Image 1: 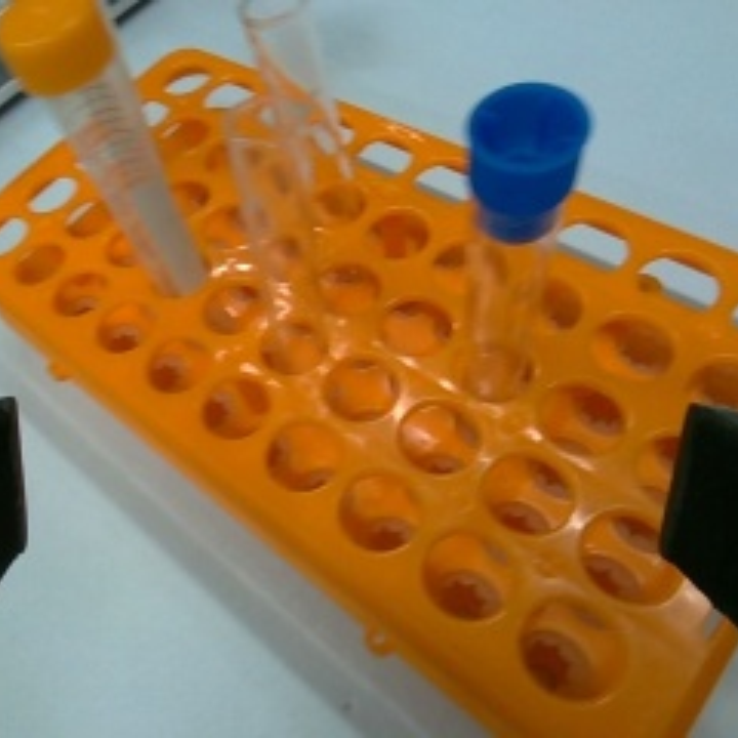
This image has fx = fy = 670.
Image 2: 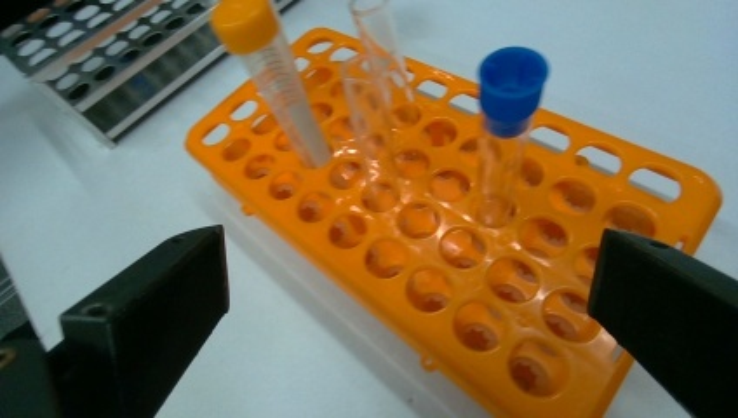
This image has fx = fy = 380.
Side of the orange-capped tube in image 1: left.
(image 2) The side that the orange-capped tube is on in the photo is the left.
